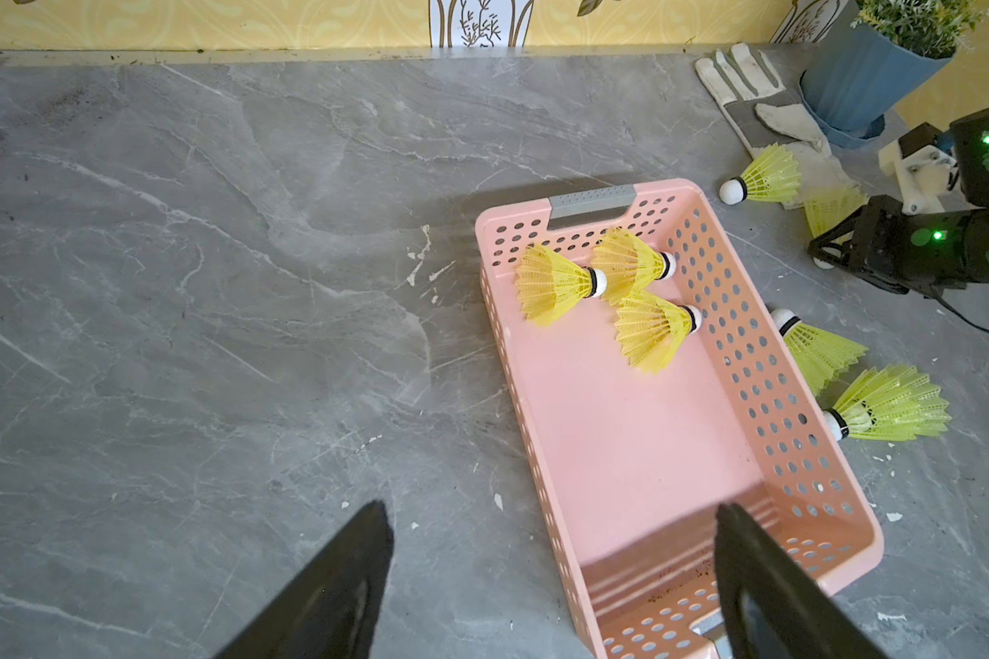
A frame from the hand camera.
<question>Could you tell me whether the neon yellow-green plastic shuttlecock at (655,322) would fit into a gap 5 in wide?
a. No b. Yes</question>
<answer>b. Yes</answer>
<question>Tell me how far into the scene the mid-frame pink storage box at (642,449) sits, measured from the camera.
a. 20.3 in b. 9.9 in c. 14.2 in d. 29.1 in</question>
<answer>c. 14.2 in</answer>
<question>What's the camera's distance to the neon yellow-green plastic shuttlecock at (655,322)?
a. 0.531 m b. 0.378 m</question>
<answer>b. 0.378 m</answer>
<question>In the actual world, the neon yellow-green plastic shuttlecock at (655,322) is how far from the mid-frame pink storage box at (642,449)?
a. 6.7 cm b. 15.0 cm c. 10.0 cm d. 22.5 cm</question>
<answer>c. 10.0 cm</answer>
